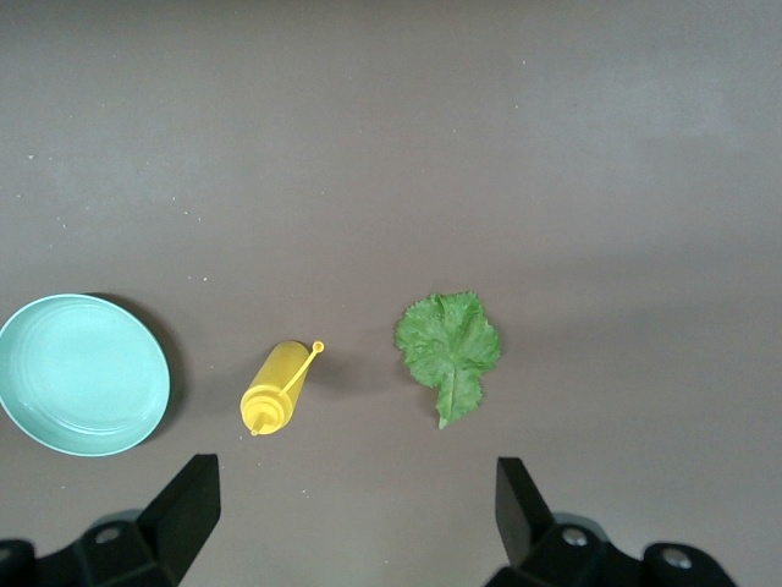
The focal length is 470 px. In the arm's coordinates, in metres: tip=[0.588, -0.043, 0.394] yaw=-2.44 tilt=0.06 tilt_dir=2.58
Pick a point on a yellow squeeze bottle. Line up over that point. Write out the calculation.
Yellow squeeze bottle: pixel (279, 389)
Where the gripper would land: (374, 286)
Gap right in the image ≈ -0.087 m
Gap up in the image ≈ -0.072 m
Image right, in the arm's axes = (cos(yaw), sin(yaw)) = (cos(-2.44), sin(-2.44)) = (-0.764, -0.645)
Image up, in the arm's axes = (-sin(yaw), cos(yaw)) = (0.645, -0.764)
Move = gap right × image right + gap up × image up = -0.087 × (-0.764, -0.645) + (-0.072) × (0.645, -0.764) = (0.020, 0.111) m
Goal = tip + move = (0.588, -0.043) + (0.020, 0.111) = (0.608, 0.068) m
Length of the move = √(0.020² + 0.111²) = 0.113 m
Lined up to begin with (within 0.02 m)? 0.113 ≥ 0.02, so no
